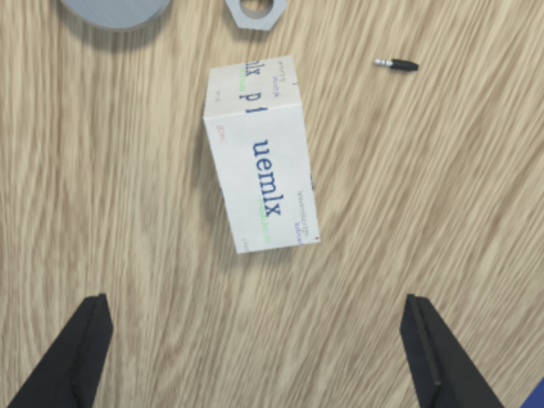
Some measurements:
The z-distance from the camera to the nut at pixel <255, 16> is 39.6 centimetres.
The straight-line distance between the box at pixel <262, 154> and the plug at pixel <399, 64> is 13.9 centimetres.
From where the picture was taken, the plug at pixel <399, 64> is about 42.8 centimetres away.
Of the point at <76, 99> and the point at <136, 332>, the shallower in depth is the point at <76, 99>.
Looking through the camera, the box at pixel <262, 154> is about 37.9 centimetres away.
